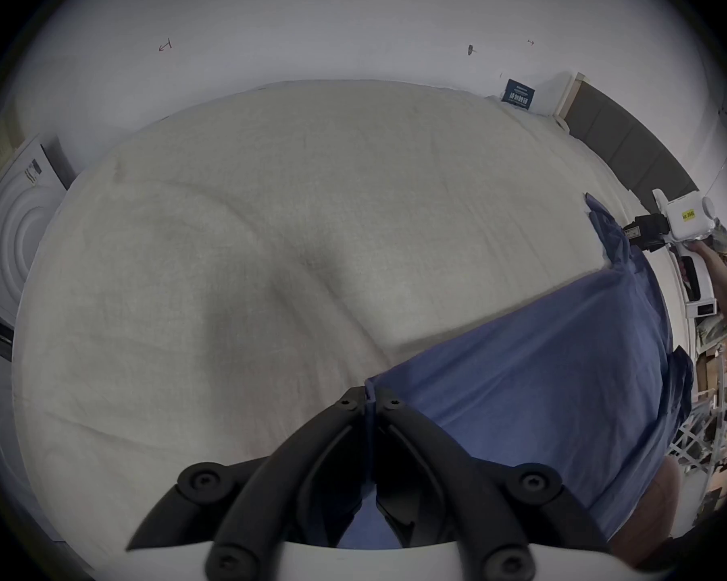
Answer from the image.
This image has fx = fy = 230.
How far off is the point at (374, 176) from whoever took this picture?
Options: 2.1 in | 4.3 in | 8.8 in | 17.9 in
8.8 in

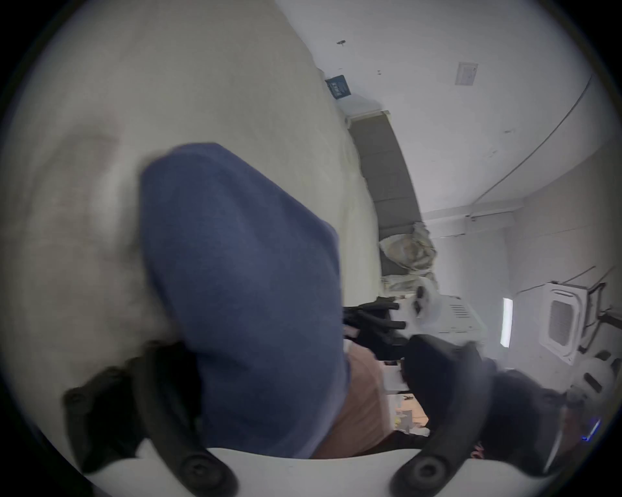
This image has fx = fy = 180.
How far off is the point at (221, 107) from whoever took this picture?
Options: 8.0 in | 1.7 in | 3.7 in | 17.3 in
3.7 in

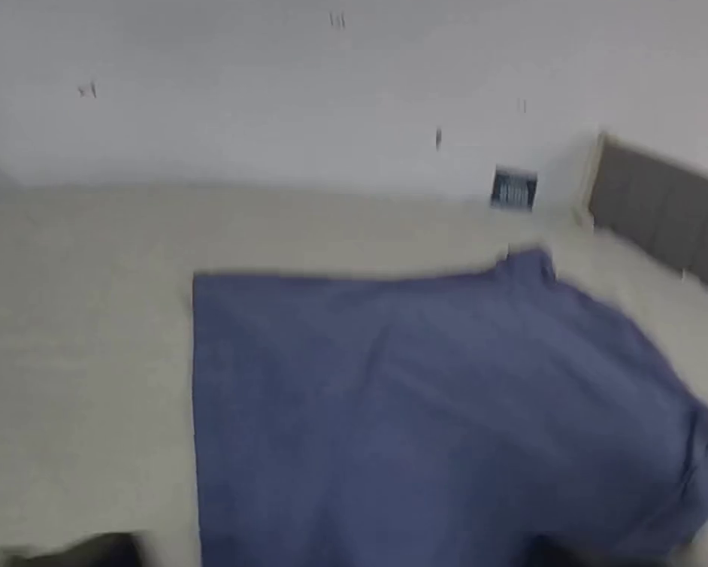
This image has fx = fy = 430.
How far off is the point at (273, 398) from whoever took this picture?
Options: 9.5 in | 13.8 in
13.8 in

